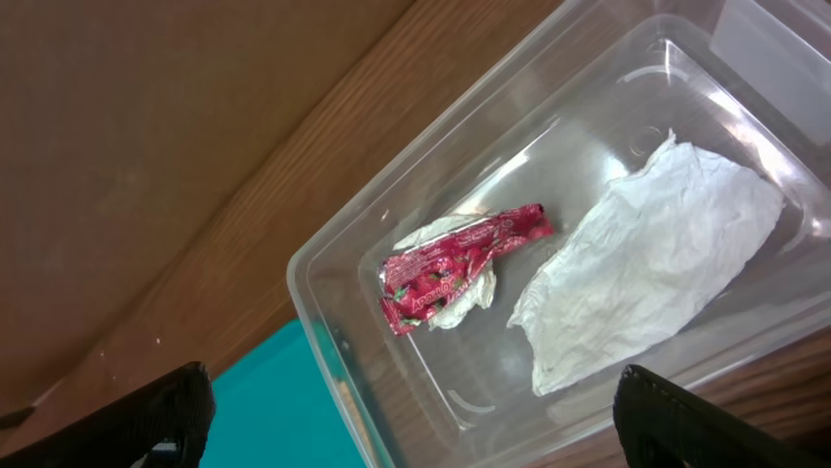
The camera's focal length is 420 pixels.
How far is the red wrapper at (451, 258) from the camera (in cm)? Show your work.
Actual span ~ 13.3 cm
Endpoints: (381, 306), (533, 204)
Span in the image = sqrt((533 - 381)**2 + (306 - 204)**2) = 183 px
Distance from the camera = focal length * actual span / span in the image = 420 * 13.3 / 183 = 30.5 cm
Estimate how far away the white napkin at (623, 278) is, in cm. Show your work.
Actual span ~ 17.7 cm
Endpoints: (534, 368), (737, 165)
Span in the image = sqrt((737 - 534)**2 + (368 - 165)**2) = 287 px
Distance from the camera = focal length * actual span / span in the image = 420 * 17.7 / 287 = 25.9 cm
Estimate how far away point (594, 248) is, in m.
0.289
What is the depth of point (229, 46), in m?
0.347
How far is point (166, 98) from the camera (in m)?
0.362
